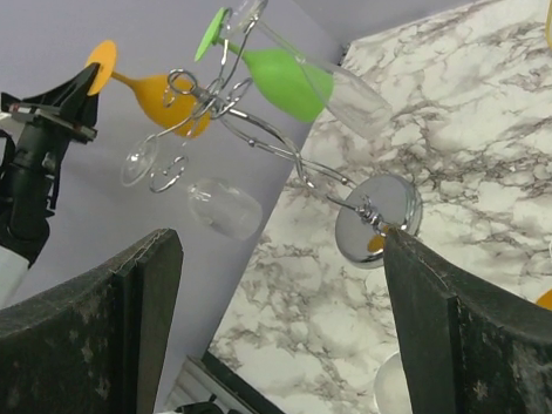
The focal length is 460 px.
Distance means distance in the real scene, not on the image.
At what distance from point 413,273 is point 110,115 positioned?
29.74 inches

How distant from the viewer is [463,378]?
7.9 cm

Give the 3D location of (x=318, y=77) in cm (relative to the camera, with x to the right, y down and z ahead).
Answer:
(5.4, -16.3, 57.2)

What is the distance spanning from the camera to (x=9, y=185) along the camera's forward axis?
53.5 cm

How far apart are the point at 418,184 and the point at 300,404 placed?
13.70 inches

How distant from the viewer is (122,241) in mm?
808

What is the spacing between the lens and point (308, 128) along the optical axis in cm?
98.6

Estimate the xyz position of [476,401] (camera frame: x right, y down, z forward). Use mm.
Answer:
(32, 31, 73)

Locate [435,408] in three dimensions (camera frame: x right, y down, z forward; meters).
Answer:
(0.033, 0.042, 0.095)

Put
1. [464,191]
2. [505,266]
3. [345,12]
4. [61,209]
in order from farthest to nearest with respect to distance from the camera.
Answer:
[345,12]
[61,209]
[464,191]
[505,266]

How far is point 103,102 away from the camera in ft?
2.527

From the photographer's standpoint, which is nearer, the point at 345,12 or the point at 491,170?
the point at 491,170

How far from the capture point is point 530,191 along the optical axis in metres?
0.520

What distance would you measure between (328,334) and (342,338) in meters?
0.028

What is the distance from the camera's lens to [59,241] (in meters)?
0.753

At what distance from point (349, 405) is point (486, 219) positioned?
11.24 inches

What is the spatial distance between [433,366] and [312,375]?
0.589m

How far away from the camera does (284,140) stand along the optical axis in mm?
538

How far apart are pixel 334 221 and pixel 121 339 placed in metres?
0.671

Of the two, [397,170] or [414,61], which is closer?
[397,170]

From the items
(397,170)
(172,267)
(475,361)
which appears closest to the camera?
(475,361)

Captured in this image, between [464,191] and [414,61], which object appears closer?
[464,191]

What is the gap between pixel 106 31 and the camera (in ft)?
2.501
